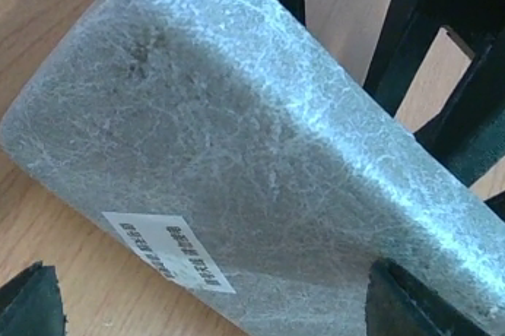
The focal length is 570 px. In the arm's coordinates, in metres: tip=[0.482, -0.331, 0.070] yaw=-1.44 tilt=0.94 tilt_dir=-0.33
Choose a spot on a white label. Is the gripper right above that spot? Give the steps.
White label: at (162, 240)
Where the gripper would land: (97, 307)
Gap right in the image ≈ 0.001 m
Gap up in the image ≈ 0.012 m
Image right, in the arm's axes = (cos(yaw), sin(yaw)) = (cos(-1.44), sin(-1.44)) = (0.130, -0.991)
Image up, in the arm's axes = (-sin(yaw), cos(yaw)) = (0.991, 0.130)
Move = gap right × image right + gap up × image up = 0.001 × (0.130, -0.991) + 0.012 × (0.991, 0.130) = (0.012, 0.001) m
New position = tip + move = (0.482, -0.331) + (0.012, 0.001) = (0.494, -0.330) m
Length of the move = √(0.012² + 0.001²) = 0.012 m
Lined up (within 0.02 m)? 0.012 < 0.02, so yes
